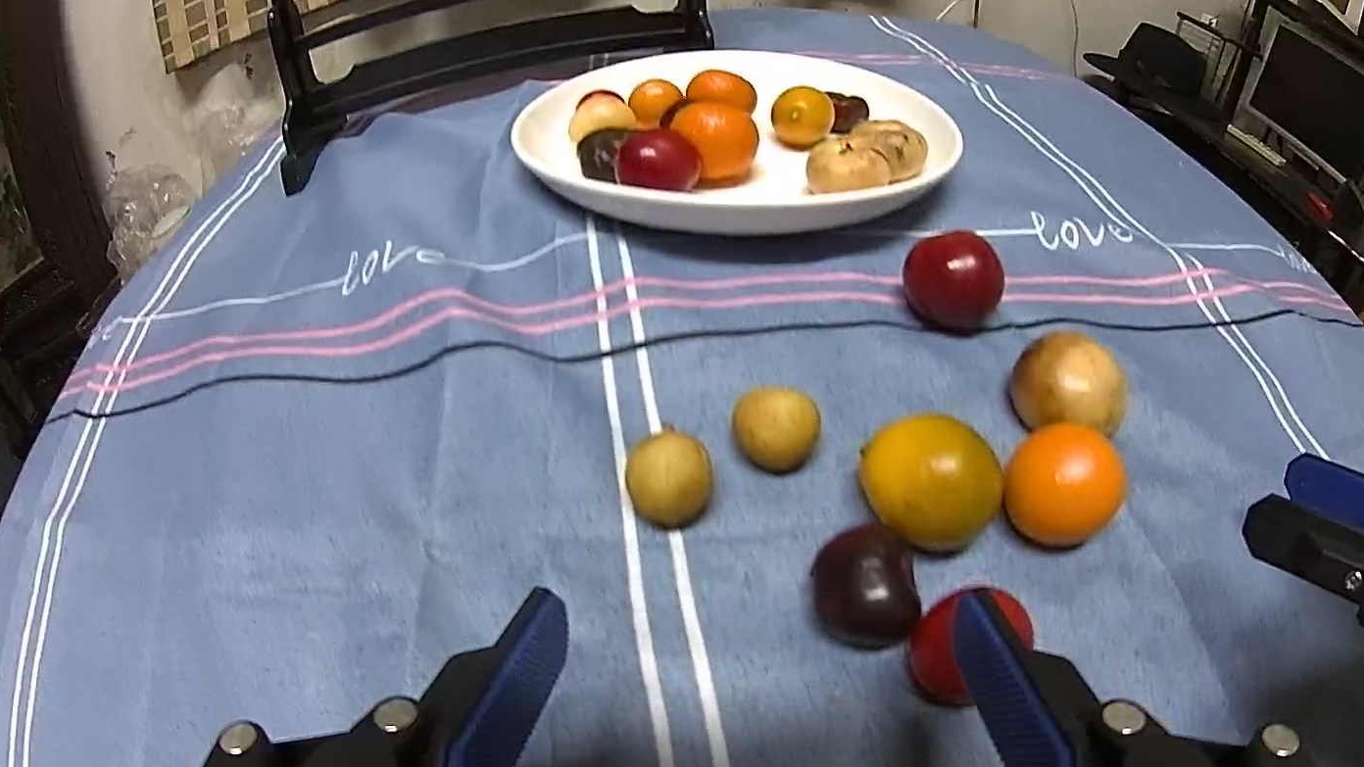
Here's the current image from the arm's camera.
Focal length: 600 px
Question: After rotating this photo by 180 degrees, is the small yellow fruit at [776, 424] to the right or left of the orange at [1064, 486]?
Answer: right

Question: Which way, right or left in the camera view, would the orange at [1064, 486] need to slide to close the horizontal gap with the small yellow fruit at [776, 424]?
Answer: left

